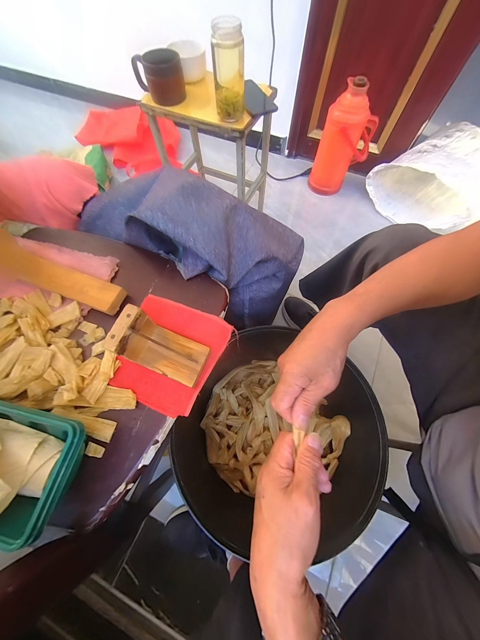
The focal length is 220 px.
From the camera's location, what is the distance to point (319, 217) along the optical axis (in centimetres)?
102.9

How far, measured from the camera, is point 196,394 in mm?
318

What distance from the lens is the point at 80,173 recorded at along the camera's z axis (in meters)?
0.525

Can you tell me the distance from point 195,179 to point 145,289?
0.208m

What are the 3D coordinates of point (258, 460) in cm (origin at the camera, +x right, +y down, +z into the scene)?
(4.0, 29.9, 47.6)

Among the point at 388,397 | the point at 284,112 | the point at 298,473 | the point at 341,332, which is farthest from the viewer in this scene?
the point at 284,112

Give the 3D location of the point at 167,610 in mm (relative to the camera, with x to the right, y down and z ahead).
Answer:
(-169, 681, 525)

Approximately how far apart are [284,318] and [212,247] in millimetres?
534

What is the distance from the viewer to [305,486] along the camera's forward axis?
8.32 inches

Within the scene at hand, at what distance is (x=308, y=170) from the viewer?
1.111 m

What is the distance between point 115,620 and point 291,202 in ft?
4.792

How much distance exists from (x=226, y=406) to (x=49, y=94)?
2.089 metres

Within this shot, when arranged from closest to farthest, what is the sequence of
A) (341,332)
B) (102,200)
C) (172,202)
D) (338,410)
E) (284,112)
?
1. (341,332)
2. (172,202)
3. (338,410)
4. (102,200)
5. (284,112)

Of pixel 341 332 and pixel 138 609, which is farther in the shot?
pixel 138 609

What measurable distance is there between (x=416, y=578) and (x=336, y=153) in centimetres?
120.8

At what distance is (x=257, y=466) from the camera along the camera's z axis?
477mm

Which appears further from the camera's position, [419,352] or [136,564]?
[136,564]

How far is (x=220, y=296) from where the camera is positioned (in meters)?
0.378

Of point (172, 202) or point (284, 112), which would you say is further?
point (284, 112)

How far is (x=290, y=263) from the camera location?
495 millimetres

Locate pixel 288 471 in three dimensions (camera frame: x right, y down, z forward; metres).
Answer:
(0.049, 0.154, 0.228)

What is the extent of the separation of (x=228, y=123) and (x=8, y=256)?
0.551 meters

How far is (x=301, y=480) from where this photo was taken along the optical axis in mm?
217
